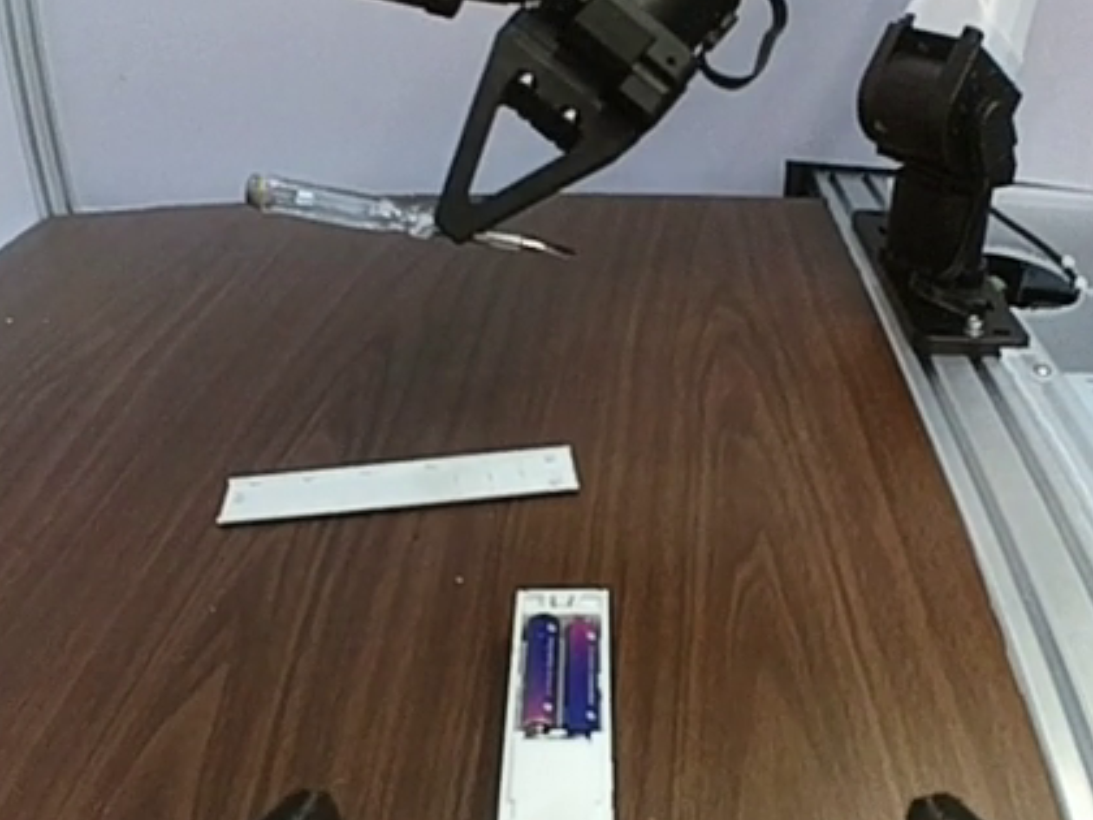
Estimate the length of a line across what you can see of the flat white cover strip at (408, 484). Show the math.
Physical span ≈ 15.2 cm
Edges: (222, 502), (575, 468)
Apparent span = √((575 − 222)² + (502 − 468)²) = 355 px
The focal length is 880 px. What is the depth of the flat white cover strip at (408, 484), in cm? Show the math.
Distance = focal length × physical span / apparent span = 880 × 15.2 / 355 = 37.7 cm
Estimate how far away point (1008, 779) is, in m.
0.23
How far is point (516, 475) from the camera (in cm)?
36.2
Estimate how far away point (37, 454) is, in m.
0.38
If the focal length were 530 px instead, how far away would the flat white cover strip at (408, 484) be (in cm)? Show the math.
Distance = focal length × physical span / apparent span = 530 × 15.2 / 355 = 22.7 cm
